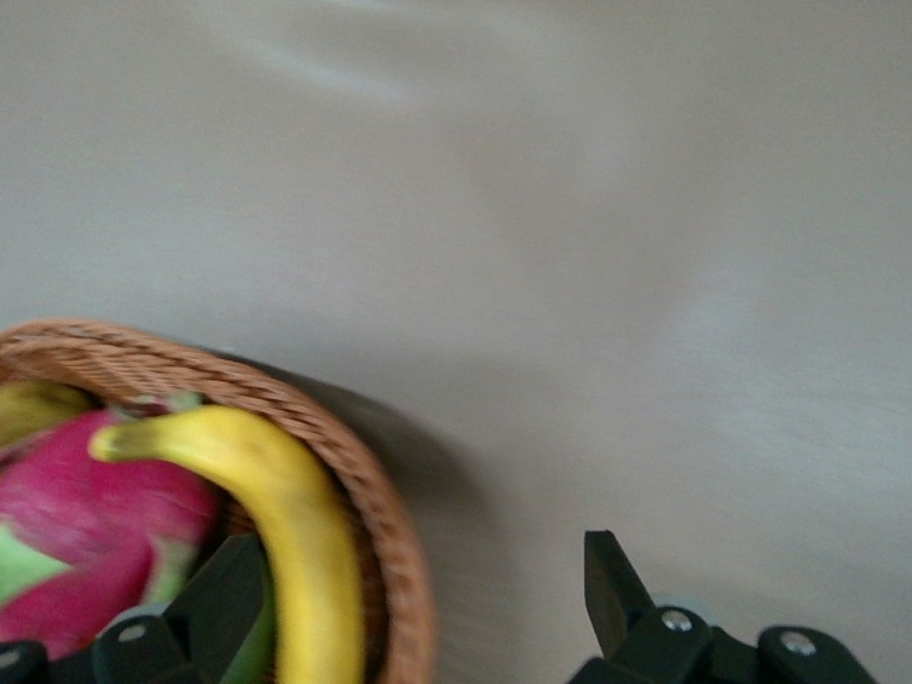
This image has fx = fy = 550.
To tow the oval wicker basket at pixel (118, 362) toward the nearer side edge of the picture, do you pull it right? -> no
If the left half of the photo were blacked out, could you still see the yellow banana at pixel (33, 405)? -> no
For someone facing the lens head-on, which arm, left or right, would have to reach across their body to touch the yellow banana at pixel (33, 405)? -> left
